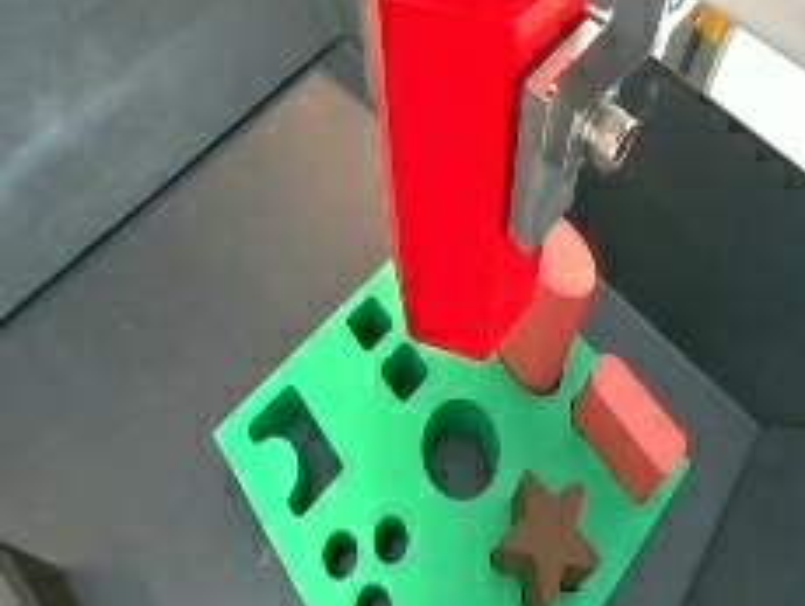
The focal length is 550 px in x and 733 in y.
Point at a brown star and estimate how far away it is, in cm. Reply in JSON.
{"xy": [547, 548], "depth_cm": 29.5}
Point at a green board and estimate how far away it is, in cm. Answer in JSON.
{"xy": [379, 551], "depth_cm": 36.7}
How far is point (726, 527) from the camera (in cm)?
39.1
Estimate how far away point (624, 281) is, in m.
0.468
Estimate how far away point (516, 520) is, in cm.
32.7
